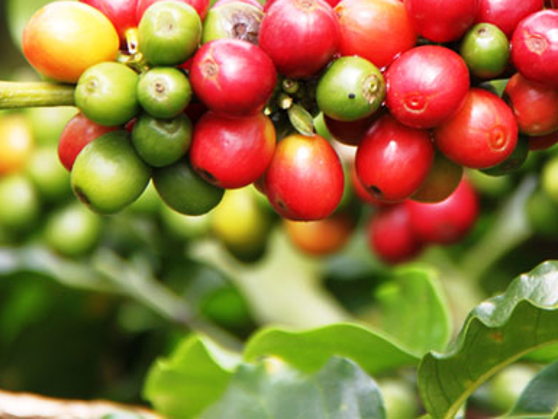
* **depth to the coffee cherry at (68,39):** 284 mm.
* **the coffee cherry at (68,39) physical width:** 13 mm.
